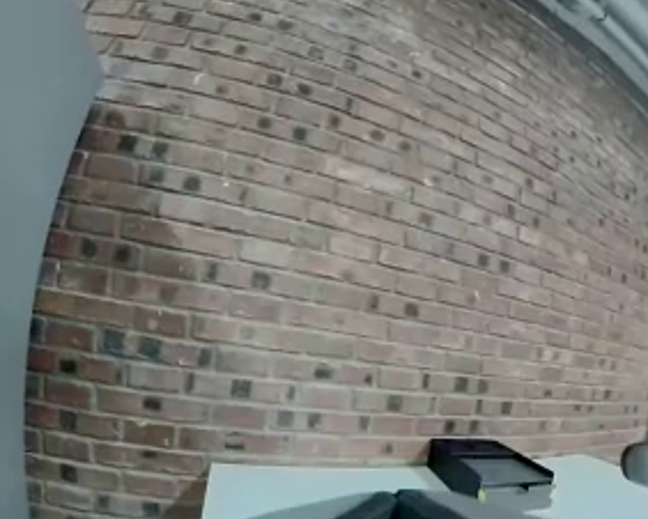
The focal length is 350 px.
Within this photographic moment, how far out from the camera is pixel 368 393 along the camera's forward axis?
0.77 meters

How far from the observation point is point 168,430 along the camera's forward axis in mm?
666

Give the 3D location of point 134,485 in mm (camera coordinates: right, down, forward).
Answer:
(-431, 457, 627)

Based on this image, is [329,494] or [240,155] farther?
[240,155]

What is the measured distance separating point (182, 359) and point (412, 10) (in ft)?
3.77

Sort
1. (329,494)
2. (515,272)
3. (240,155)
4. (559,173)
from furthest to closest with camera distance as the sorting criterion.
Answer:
(559,173), (515,272), (240,155), (329,494)

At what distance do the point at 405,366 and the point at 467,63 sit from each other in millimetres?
943

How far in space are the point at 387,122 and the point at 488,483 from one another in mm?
882

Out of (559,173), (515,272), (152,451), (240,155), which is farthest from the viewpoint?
(559,173)

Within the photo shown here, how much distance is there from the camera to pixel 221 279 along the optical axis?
742mm

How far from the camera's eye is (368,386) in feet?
2.54

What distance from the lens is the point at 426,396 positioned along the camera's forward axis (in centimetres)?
80.4

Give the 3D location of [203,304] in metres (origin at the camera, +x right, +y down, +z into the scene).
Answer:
(-0.253, 0.088, 0.726)

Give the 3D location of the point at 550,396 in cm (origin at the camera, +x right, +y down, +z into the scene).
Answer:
(71.9, 42.4, 89.8)

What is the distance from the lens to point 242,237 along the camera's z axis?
76.4 cm

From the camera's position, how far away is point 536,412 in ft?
2.88

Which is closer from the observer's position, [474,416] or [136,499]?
[136,499]

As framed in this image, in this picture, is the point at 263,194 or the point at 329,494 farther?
the point at 263,194

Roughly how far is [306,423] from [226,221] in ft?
1.56

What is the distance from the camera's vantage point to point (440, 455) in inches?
28.09

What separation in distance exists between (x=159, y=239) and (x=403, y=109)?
0.67 m

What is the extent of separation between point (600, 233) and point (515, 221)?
0.46m

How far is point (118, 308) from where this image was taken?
68.7 centimetres
